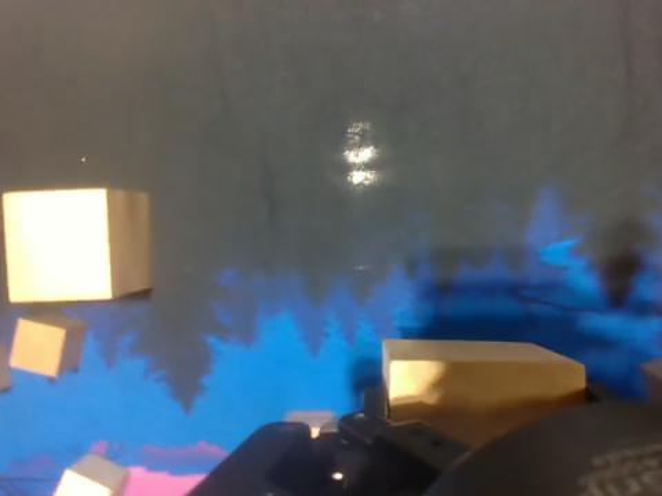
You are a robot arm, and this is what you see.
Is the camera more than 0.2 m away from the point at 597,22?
Yes

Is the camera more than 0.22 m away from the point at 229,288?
Yes

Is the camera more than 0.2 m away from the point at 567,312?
Yes

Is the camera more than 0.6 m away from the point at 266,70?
No

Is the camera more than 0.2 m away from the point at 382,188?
Yes

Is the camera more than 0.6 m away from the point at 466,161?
No

